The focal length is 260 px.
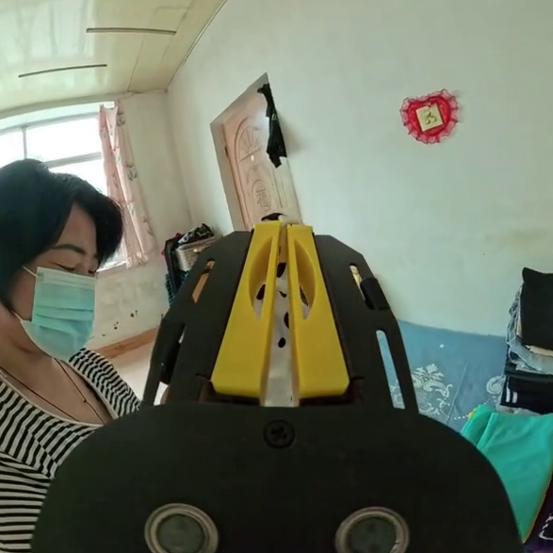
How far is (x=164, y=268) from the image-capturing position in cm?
325.5

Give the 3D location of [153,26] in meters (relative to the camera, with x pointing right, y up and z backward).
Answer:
(-1.216, 2.294, -1.577)

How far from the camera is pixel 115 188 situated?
8.966ft

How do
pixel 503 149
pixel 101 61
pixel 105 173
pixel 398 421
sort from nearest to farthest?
pixel 398 421, pixel 503 149, pixel 101 61, pixel 105 173

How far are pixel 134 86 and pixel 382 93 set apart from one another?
3223mm

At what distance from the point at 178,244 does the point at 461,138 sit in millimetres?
2633

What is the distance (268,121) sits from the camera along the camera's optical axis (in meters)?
1.84

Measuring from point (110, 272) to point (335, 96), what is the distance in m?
3.04

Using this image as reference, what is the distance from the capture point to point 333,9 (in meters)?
0.97

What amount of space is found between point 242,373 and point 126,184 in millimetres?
3488

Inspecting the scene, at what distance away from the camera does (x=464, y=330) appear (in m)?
1.16

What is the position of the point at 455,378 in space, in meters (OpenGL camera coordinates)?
(0.738, -0.456, -0.924)

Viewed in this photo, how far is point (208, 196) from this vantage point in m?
2.83

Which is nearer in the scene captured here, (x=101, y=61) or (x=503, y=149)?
(x=503, y=149)

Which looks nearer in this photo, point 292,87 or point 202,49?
point 292,87

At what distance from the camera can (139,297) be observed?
3.13 metres

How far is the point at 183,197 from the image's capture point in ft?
10.81

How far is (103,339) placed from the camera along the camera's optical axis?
291.2cm

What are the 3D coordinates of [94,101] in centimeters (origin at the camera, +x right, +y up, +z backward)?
(-239.1, 213.3, -238.8)

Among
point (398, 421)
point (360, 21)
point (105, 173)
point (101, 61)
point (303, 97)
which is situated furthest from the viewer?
point (105, 173)

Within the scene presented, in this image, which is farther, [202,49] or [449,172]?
[202,49]

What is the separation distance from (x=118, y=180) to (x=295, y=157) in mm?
2378

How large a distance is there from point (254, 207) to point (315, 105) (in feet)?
3.81
